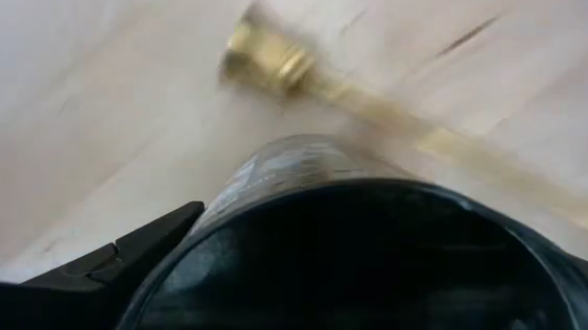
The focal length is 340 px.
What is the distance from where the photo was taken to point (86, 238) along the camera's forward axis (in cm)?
15.4

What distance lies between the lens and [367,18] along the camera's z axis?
153 mm

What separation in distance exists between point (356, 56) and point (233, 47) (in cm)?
6.0

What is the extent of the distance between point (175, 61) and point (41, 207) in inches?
3.59

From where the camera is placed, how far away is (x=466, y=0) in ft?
0.511

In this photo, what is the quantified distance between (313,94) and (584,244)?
157mm

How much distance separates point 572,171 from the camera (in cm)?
16.9

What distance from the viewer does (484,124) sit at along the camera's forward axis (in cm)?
16.3

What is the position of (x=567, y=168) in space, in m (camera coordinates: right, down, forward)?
(0.135, 0.002, 0.168)

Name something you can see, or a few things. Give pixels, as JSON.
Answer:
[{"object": "shiny wall", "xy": [295, 166]}]

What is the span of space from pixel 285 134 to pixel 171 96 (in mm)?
54

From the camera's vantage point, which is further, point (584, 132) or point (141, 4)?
point (584, 132)

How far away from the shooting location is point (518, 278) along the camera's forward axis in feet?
0.239

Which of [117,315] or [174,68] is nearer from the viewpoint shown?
[117,315]

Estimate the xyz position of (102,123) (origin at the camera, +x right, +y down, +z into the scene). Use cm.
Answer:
(-8.6, -1.9, 14.9)

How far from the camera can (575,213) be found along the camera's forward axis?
0.171 meters

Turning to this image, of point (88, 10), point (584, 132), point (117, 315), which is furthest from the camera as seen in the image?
point (584, 132)

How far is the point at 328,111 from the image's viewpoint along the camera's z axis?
0.156 meters
